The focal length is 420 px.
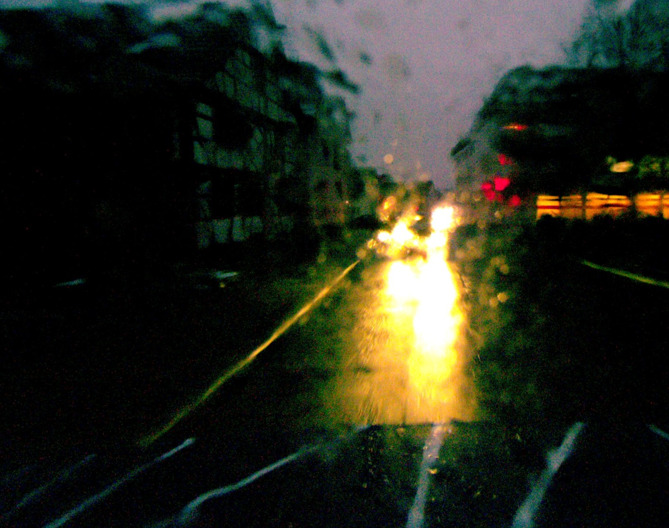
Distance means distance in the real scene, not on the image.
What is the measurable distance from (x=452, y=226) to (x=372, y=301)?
42845mm

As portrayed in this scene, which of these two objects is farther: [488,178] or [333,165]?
[488,178]

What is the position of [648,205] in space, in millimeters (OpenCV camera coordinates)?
(24945, -4399, 28518)

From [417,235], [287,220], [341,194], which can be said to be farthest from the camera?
[341,194]

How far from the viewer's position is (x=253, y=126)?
15596mm

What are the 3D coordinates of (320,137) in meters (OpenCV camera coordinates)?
(-0.77, -6.51, 21.86)

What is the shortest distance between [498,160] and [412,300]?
27.5 metres

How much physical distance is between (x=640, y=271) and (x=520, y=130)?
33.2 meters

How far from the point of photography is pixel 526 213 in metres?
32.9

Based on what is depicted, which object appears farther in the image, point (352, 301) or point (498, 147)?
point (498, 147)

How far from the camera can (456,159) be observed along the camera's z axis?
6045cm

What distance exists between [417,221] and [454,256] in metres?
2.28

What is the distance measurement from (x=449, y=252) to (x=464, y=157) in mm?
39207

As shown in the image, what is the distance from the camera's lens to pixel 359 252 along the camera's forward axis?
59.8ft

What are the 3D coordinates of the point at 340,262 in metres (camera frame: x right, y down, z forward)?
(0.24, -0.07, 14.59)

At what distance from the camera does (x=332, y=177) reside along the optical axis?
24315 millimetres

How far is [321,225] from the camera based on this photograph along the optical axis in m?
22.5

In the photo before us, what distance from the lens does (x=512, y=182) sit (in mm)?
29221

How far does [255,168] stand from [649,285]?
1294cm

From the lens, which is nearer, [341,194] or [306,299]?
[306,299]

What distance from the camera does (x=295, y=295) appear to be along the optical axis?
361 inches

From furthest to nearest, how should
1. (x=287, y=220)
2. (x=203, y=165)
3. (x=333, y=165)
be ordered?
(x=333, y=165)
(x=287, y=220)
(x=203, y=165)

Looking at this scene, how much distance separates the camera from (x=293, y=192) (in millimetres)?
19512
